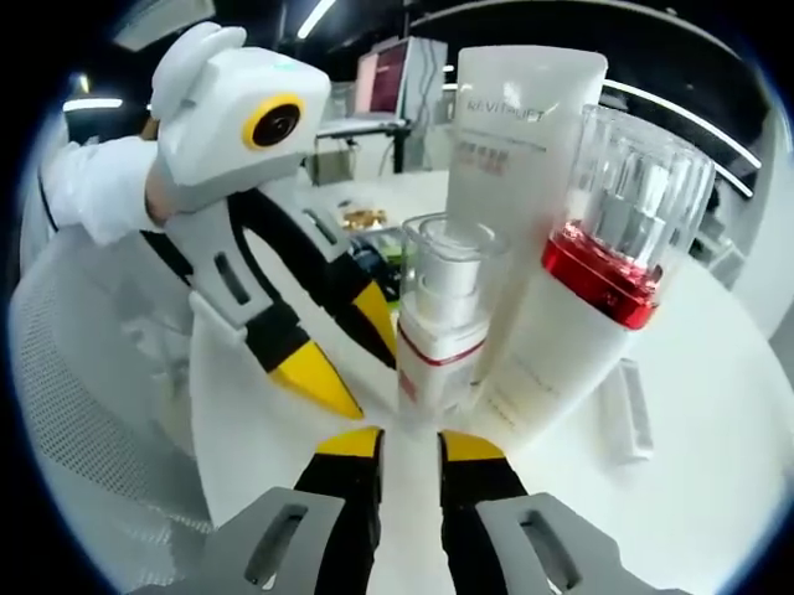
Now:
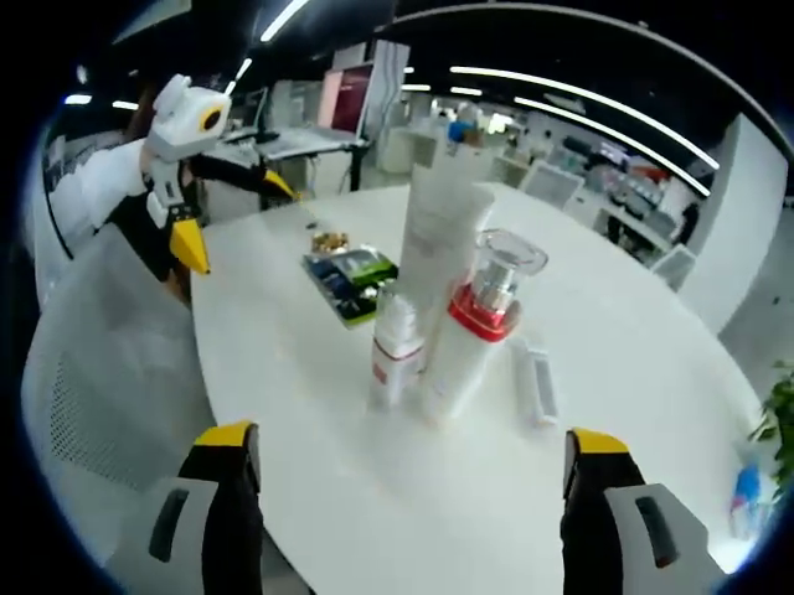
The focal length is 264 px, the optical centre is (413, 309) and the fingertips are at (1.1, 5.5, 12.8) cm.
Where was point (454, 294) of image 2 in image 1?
[551, 227]
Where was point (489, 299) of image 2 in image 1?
[620, 230]
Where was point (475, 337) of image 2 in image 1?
[594, 311]
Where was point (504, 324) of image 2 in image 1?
[647, 285]
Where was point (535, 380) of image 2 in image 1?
[627, 396]
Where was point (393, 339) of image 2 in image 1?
[432, 324]
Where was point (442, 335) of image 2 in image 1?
[522, 315]
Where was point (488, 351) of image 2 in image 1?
[617, 339]
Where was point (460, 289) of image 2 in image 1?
[563, 217]
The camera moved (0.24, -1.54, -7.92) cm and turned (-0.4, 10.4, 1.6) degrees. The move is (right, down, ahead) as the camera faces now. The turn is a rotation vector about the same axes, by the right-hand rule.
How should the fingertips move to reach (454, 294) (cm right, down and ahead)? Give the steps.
Same point in image 1: (551, 227)
Lens distortion: too large to triangulate
Depth ≈ 15.3 cm
Right of the camera = (x − centre x) × depth ÷ focal length = (454 − 413) × 15.3 ÷ 264 = 2.4 cm
Down from the camera = (y − centre y) × depth ÷ focal length = (294 − 309) × 15.3 ÷ 264 = -0.9 cm
Offset = (right, down, depth) − fingertips = (2.4, -0.9, 15.3) − (1.1, 5.5, 12.8) = (1.3, -6.4, 2.5) cm
Would closing now pinch that exact spot? no
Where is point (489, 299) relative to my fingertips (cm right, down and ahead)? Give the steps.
Same point in image 1: (620, 230)
Lens distortion: too large to triangulate
Depth ≈ 13.5 cm
Right of the camera = (x − centre x) × depth ÷ focal length = (489 − 413) × 13.5 ÷ 264 = 3.9 cm
Down from the camera = (y − centre y) × depth ÷ focal length = (299 − 309) × 13.5 ÷ 264 = -0.5 cm
Offset = (right, down, depth) − fingertips = (3.9, -0.5, 13.5) − (1.1, 5.5, 12.8) = (2.8, -6.0, 0.7) cm
Would closing now pinch that exact spot? no
